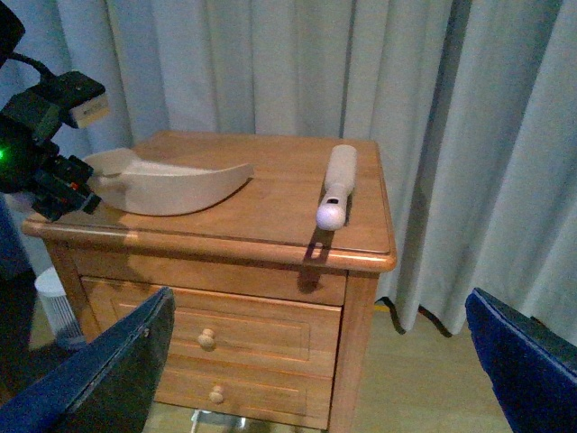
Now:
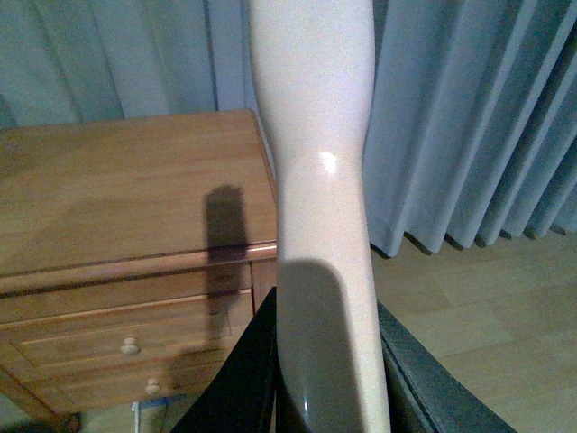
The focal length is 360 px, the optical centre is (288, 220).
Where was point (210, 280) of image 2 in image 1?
[298, 285]
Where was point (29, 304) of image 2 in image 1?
[133, 265]
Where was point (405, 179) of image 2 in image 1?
[541, 247]
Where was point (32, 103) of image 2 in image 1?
[185, 112]
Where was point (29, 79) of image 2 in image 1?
[189, 92]
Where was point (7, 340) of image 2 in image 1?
[108, 297]
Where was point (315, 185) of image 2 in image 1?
moved
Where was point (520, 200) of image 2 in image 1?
out of view
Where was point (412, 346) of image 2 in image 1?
on the gripper
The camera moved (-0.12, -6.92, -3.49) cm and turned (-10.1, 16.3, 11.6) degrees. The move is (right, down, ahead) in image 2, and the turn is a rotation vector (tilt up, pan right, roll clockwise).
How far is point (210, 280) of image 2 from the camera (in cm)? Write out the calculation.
Same point in image 1: (298, 285)
Lens distortion: small
Without the rotation = (298, 285) rotated by (10.1, -16.3, -11.6) degrees = (201, 229)
Disparity in y = 229 − 280 = -51 px
Pixels from centre = 229 − 220 = 9 px
Depth = (focal length × move down − pixels from centre × move ahead) / disparity = (360 × (-6.92) − 9 × (-3.49)) / (-51) = (-2491.2 − (-31.41)) / (-51) = -2459.79 / (-51) = 48.2 cm
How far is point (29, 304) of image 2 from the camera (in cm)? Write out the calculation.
Same point in image 1: (133, 265)
Lens distortion: small
Without the rotation = (133, 265) rotated by (10.1, -16.3, -11.6) degrees = (4, 251)
Disparity in y = 251 − 304 = -53 px
Pixels from centre = 251 − 220 = 31 px
Depth = (focal length × move down − pixels from centre × move ahead) / disparity = (360 × (-6.92) − 31 × (-3.49)) / (-53) = (-2491.2 − (-108.19)) / (-53) = -2383.01 / (-53) = 45.0 cm
